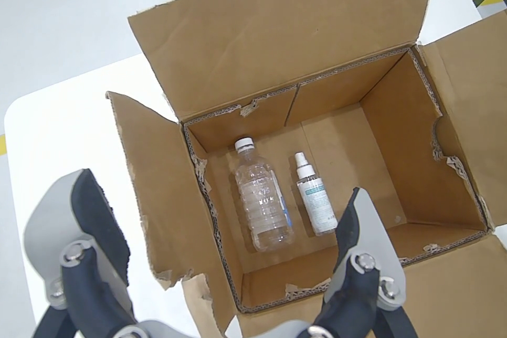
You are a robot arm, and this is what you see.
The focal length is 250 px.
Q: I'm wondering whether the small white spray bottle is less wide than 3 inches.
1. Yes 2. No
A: 1. Yes
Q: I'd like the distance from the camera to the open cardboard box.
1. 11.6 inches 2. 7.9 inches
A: 1. 11.6 inches
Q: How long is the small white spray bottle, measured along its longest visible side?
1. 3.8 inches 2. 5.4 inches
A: 2. 5.4 inches
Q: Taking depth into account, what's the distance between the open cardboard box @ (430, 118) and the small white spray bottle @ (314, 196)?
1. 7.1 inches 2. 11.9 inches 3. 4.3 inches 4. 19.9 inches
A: 1. 7.1 inches
